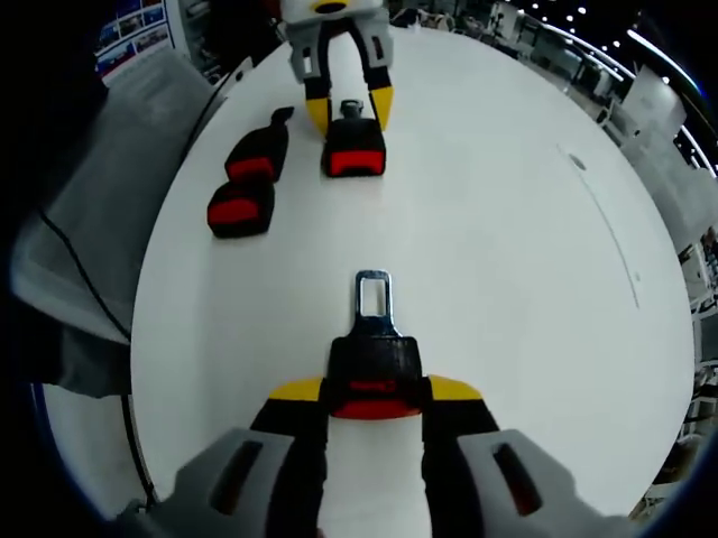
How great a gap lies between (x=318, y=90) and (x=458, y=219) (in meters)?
0.174

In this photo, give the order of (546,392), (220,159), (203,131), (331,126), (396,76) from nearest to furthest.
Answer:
1. (546,392)
2. (331,126)
3. (220,159)
4. (203,131)
5. (396,76)

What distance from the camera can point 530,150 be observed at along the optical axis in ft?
0.809

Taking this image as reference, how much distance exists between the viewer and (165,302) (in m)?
0.150

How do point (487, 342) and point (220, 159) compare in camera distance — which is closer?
point (487, 342)

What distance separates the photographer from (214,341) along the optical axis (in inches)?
5.59

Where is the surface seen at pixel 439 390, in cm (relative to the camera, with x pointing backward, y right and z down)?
(-9.1, 3.2, 5.1)

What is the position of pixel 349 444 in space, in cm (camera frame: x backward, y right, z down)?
(-12.1, -1.0, 10.7)

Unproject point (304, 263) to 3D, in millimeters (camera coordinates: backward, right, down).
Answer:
(-168, -44, -7)

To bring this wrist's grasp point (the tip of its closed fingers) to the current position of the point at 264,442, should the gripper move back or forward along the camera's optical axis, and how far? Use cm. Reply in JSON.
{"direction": "back", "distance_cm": 7.2}

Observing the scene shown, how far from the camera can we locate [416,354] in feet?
0.399

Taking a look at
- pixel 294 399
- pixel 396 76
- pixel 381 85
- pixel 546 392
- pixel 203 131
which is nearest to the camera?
pixel 294 399

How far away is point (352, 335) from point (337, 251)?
67mm

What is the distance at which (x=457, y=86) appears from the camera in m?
0.322

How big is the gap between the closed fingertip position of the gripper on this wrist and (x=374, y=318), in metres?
0.039

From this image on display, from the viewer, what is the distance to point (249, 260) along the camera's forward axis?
168 mm

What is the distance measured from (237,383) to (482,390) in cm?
16.7

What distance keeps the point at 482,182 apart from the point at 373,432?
239 millimetres

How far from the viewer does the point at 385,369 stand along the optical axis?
11.2 centimetres

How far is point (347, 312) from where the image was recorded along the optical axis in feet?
0.508

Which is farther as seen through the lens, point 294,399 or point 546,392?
point 546,392

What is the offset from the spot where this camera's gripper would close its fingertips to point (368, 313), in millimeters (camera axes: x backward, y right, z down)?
(-29, -2, -36)

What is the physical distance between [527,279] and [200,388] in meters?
0.272

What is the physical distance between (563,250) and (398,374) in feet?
0.700

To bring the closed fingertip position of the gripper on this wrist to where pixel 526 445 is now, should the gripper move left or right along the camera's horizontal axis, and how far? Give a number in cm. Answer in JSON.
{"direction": "right", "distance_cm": 4.7}

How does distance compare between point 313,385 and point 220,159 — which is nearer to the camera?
point 313,385

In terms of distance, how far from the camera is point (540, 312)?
15.6 centimetres
